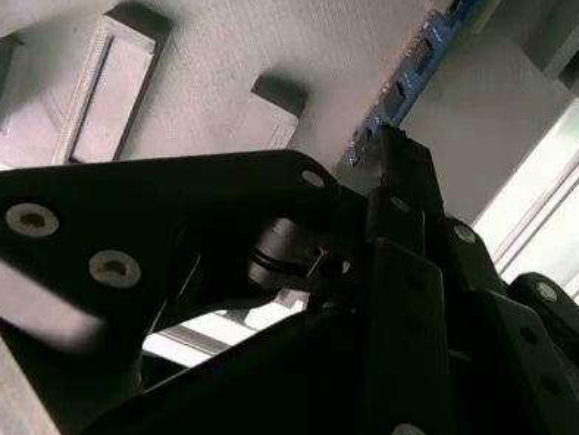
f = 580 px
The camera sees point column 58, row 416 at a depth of 7 cm.
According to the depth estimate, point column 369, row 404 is 7 cm from the camera.
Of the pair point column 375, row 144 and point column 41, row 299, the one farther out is point column 375, row 144.
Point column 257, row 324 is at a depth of 25 cm.
